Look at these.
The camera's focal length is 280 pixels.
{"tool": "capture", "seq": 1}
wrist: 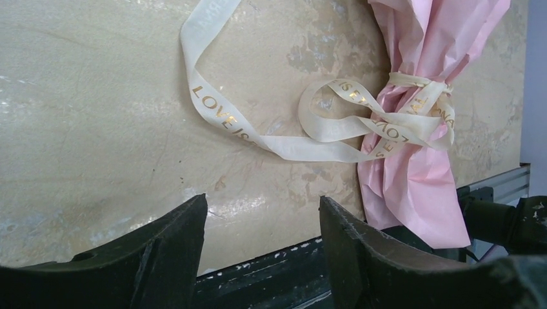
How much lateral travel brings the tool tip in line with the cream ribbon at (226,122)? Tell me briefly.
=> Probably 3.1 cm left.
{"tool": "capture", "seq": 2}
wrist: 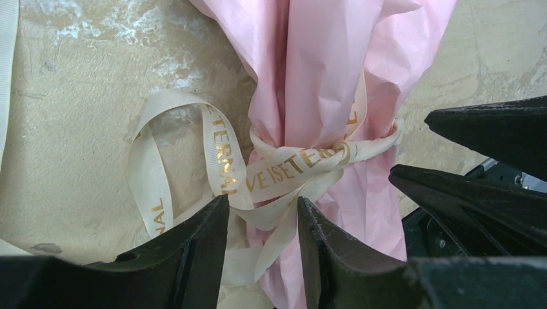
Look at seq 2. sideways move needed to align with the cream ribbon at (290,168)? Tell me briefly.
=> 1.5 cm right.
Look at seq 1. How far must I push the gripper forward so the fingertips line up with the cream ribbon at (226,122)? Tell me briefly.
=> 8.1 cm from the fingertips.
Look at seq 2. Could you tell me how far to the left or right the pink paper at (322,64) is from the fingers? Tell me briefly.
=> 2.8 cm right, roughly.
